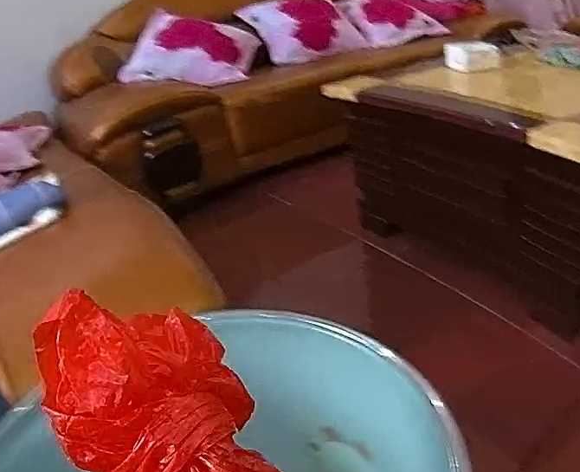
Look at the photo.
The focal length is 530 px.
how far away is pixel (x=319, y=87) from the pale green trash bin at (x=392, y=418)
It comes to 193.9 cm.
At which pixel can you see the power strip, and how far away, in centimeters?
This photo doesn't show any power strip.
What distance is the knotted red plastic bag at (x=143, y=404) from the camera at?
It's about 11.9 cm away.
